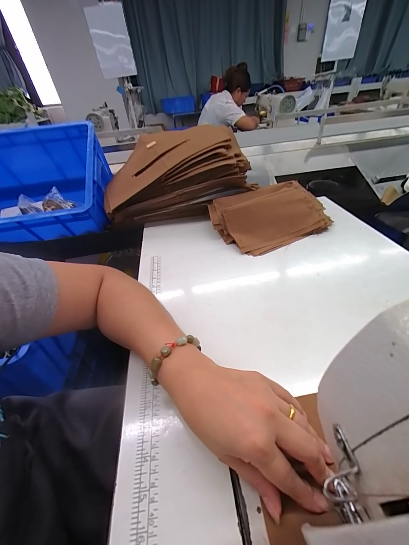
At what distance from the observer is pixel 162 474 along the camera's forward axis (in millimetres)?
216

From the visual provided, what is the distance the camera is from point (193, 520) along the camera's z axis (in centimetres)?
19.1

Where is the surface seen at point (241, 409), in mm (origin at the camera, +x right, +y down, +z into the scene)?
(32, 120, 193)

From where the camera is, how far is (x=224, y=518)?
0.191 m

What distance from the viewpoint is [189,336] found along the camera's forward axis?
0.867 ft

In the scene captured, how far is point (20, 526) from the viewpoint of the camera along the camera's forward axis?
0.867 feet

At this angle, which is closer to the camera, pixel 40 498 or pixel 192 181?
pixel 40 498

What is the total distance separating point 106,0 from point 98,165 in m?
1.240

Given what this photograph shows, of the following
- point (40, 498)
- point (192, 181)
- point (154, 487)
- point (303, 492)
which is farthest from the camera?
point (192, 181)

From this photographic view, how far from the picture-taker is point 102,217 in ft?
2.106

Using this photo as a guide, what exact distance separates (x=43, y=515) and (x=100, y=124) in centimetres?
175.7

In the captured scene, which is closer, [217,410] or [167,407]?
[217,410]

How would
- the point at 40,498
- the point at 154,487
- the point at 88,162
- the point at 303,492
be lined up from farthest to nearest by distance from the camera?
the point at 88,162 → the point at 40,498 → the point at 154,487 → the point at 303,492

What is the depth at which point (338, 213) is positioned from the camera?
0.555 metres

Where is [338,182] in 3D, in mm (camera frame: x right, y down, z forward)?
(548, -369, 905)

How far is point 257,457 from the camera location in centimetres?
17.5

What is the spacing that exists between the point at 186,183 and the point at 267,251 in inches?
10.19

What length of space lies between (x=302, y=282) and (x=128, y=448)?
1.406ft

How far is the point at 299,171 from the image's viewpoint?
867mm

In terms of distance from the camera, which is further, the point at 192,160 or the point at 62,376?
the point at 62,376

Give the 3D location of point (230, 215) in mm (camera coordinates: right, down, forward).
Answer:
(60, -130, 505)

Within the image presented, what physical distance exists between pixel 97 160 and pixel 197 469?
2.486ft

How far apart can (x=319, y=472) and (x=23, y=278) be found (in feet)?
1.132
